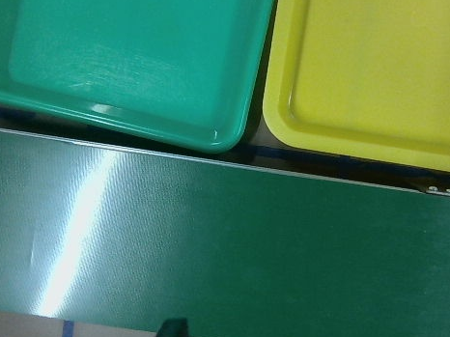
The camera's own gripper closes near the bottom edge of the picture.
- In this wrist-cam shot, is the green tray near 130,33 right of the fingers?
- No
- Teleop check: in the wrist view, should I jog up or down to line up with the green tray near 130,33, and how far? Report lengths in cm.
- 15 centimeters up
- What's the z-distance of the green tray near 130,33 from the camera? Report lengths in cm.
- ~42 centimeters
